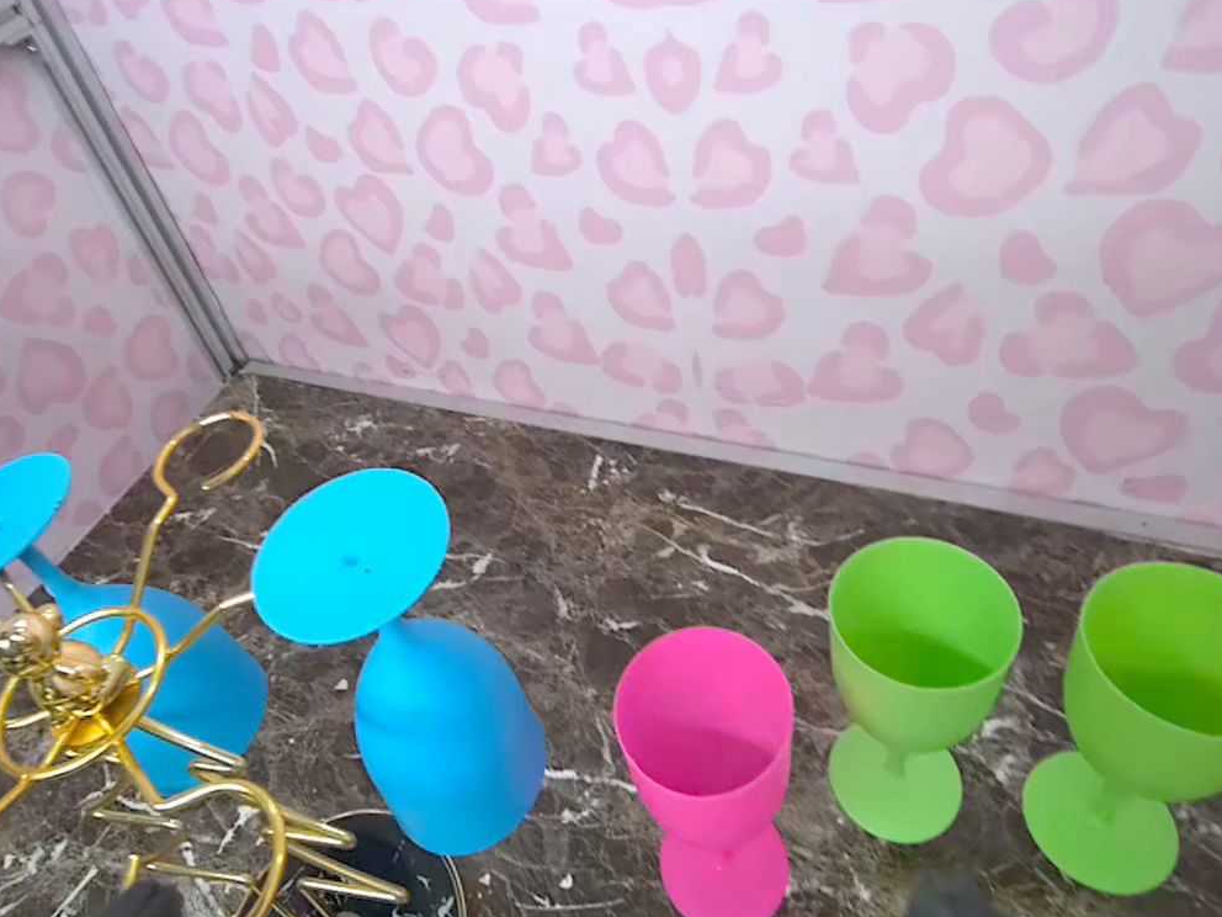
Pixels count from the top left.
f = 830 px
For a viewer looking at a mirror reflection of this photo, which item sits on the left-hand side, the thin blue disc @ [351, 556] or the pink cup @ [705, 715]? the pink cup
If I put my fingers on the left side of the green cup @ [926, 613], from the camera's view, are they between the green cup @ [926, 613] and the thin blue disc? yes
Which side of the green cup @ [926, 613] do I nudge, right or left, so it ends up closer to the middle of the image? right
